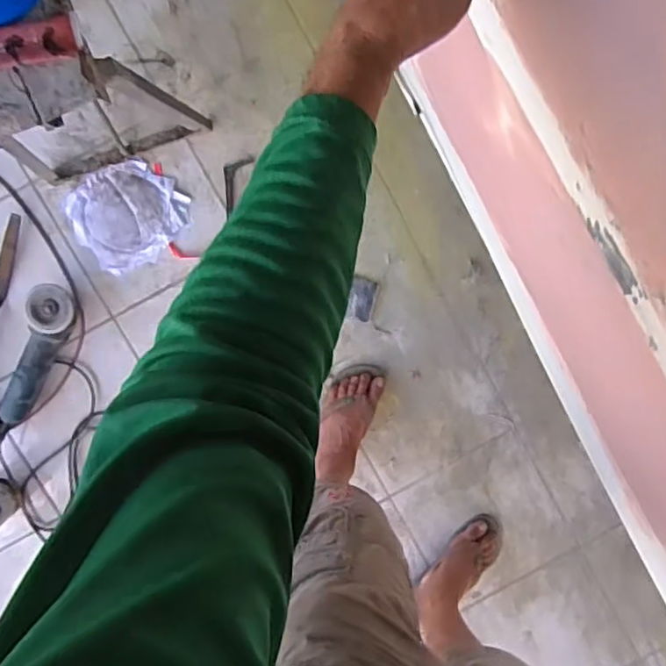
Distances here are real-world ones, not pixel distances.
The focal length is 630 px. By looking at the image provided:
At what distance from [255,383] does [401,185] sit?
3.235 feet

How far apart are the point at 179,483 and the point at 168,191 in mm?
1096

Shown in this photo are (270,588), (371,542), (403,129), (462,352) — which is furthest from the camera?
(462,352)

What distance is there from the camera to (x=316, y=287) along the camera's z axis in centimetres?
34.4

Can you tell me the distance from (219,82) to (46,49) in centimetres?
51.7

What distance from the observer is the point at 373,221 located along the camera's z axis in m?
1.249

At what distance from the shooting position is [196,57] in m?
1.230

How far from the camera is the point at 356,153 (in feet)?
1.166

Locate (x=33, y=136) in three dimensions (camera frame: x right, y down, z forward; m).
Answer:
(-0.578, -0.382, 1.205)

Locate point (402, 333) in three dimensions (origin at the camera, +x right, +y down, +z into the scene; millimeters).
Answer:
(146, -3, 1331)

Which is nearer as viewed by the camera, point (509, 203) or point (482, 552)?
point (509, 203)

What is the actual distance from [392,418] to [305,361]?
103.7 cm

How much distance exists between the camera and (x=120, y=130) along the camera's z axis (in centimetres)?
121.1

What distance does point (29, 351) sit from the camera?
125.7 cm

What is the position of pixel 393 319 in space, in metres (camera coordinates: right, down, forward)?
(0.127, -0.030, 1.322)

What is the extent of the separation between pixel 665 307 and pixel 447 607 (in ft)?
2.887

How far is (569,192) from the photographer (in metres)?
0.518

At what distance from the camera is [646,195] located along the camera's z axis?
434 mm

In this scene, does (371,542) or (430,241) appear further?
(430,241)

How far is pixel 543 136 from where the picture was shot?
512 mm

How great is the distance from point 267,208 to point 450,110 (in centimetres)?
45.6

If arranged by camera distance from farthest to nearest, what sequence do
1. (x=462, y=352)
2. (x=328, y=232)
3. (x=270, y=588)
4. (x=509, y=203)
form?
1. (x=462, y=352)
2. (x=509, y=203)
3. (x=328, y=232)
4. (x=270, y=588)

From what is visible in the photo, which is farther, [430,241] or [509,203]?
[430,241]
